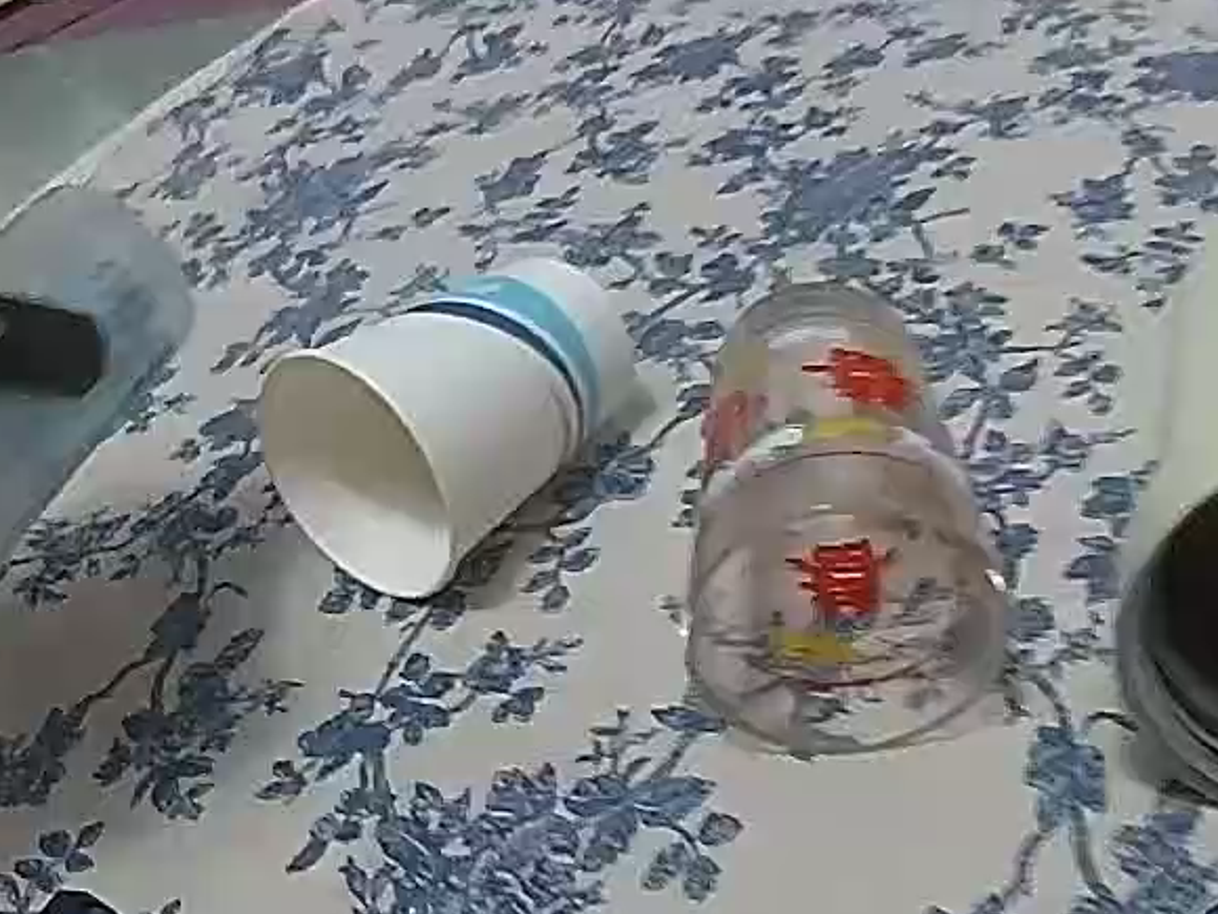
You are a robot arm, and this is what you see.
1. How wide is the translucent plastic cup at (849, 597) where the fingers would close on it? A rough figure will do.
The translucent plastic cup at (849, 597) is approximately 6 centimeters in width.
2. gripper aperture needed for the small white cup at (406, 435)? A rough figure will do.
The small white cup at (406, 435) has a width of 6 centimeters.
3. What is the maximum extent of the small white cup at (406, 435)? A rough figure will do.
Tip to tip, the small white cup at (406, 435) measures about 10 centimeters.
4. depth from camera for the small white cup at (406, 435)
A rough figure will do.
Along the camera's viewing axis, the small white cup at (406, 435) is 31 centimeters out.
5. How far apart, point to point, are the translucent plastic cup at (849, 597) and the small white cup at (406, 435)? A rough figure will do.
The real-world distance between the translucent plastic cup at (849, 597) and the small white cup at (406, 435) is approximately 11 centimeters.
